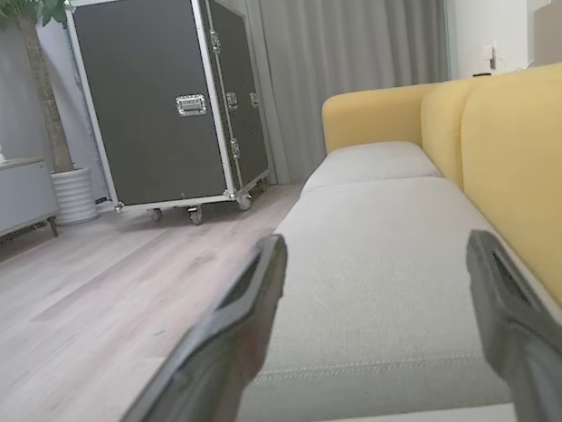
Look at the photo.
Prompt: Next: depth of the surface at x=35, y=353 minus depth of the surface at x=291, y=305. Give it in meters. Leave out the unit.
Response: 0.84

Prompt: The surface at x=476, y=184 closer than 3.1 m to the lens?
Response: Yes.

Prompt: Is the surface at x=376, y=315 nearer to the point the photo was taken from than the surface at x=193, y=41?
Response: Yes.

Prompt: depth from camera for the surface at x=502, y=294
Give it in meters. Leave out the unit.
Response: 0.08

